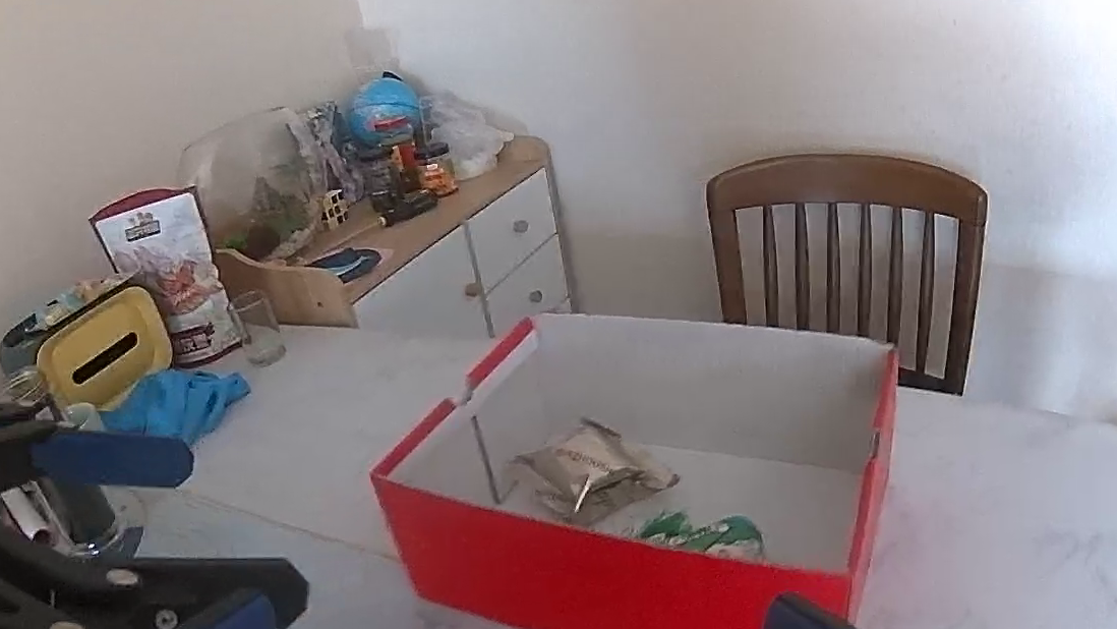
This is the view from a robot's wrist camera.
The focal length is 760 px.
Prompt: Is the silver snack packet more than 60mm wide from edge to edge?
Response: Yes.

Prompt: right or left: where does the silver snack packet have to go to get to the red cardboard box near (774, 423)?
Response: right

Prompt: left or right: which way does the red cardboard box near (774, 423) go to reach the blue cloth near (186, 405)?
Response: left

Prompt: With the camera as the reference point, is the blue cloth near (186, 405) farther or closer than the red cardboard box near (774, 423)?
Response: farther

Prompt: Depth from the camera, the silver snack packet as reference: is the blue cloth near (186, 405) farther or closer?
Response: farther

